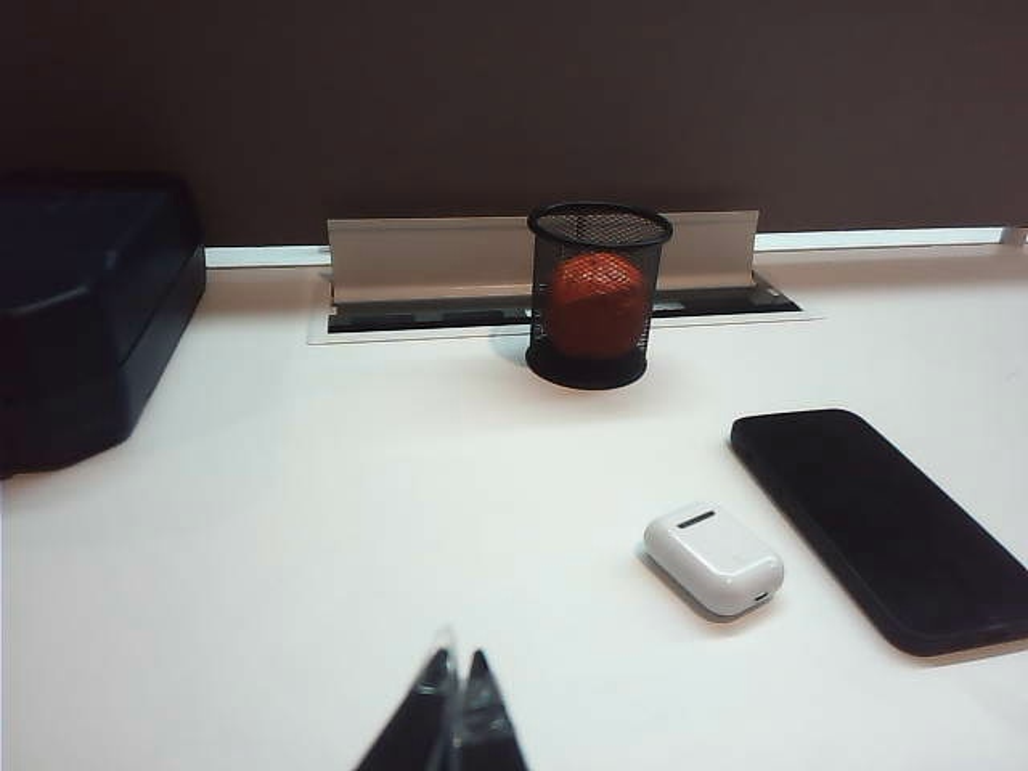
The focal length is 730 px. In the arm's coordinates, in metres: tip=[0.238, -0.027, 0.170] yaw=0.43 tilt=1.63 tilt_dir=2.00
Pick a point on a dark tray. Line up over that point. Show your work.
Dark tray: at (81, 307)
Where the gripper would land: below the image
Gap right in the image ≈ -0.209 m
Gap up in the image ≈ 0.264 m
Image right, in the arm's axes = (cos(yaw), sin(yaw)) = (cos(0.43), sin(0.43)) = (0.909, 0.417)
Image up, in the arm's axes = (-sin(yaw), cos(yaw)) = (-0.417, 0.909)
Move = gap right × image right + gap up × image up = -0.209 × (0.909, 0.417) + 0.264 × (-0.417, 0.909) = (-0.300, 0.153) m
Target = tip + move = (0.238, -0.027) + (-0.300, 0.153) = (-0.062, 0.126) m
Length of the move = √((-0.300)² + 0.153²) = 0.337 m
Lined up already (within 0.02 m)? 0.337 ≥ 0.02, so no
